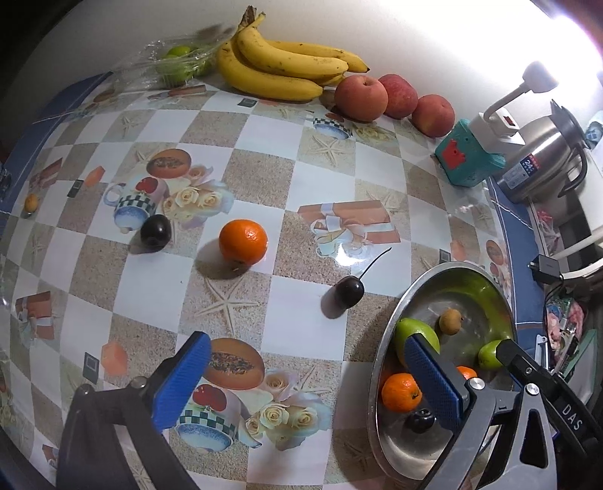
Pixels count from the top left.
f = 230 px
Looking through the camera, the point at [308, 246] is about 201 mm away.
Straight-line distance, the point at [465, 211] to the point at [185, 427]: 414 mm.
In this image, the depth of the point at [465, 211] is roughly 274 mm.
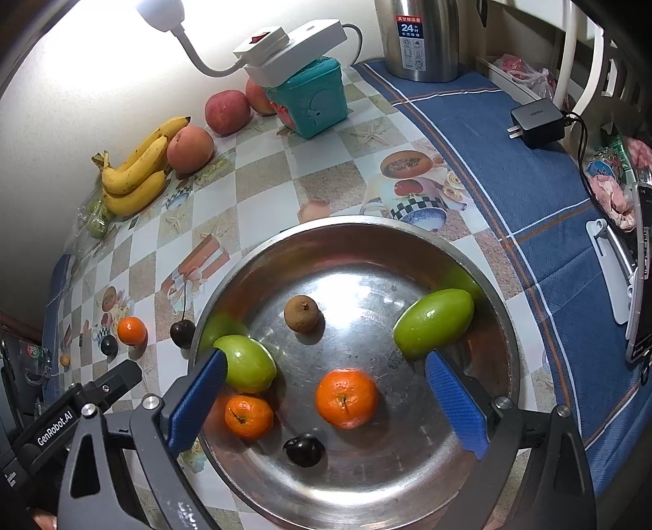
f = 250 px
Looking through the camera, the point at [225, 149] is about 312 mm away.
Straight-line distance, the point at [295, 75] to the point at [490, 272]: 262 mm.
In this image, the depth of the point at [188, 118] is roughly 298 mm.
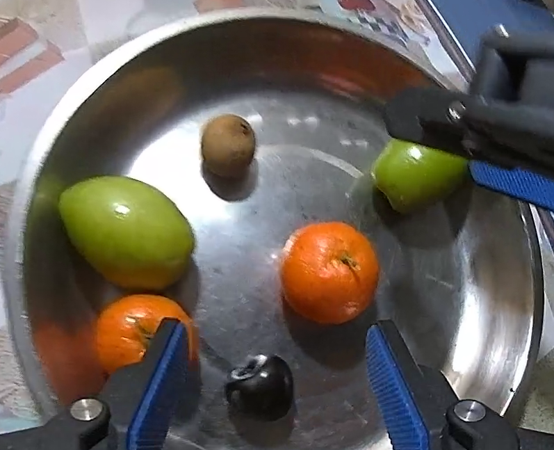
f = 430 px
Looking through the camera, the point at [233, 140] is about 174 mm away.
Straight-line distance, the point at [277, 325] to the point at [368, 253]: 50 mm.
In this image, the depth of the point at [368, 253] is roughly 164 mm.
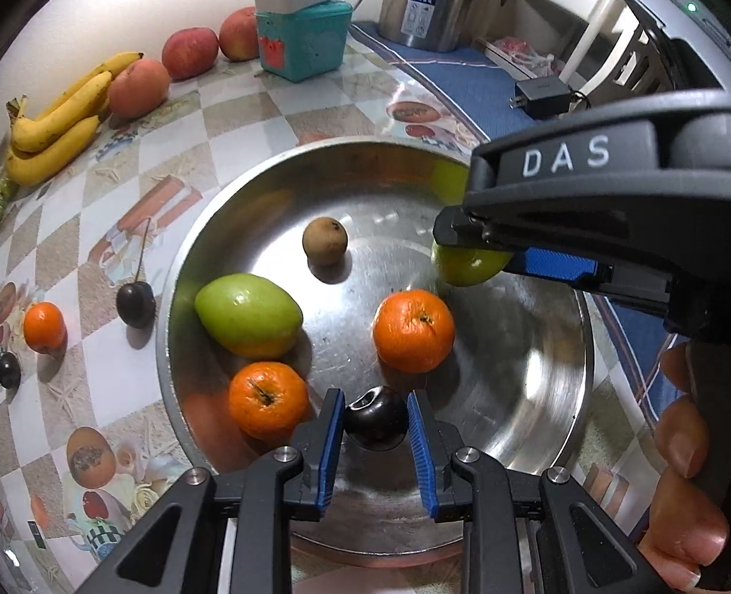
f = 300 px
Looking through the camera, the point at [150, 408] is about 131 mm away.
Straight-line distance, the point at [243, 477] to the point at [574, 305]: 189 mm.
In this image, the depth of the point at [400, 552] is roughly 94 mm.
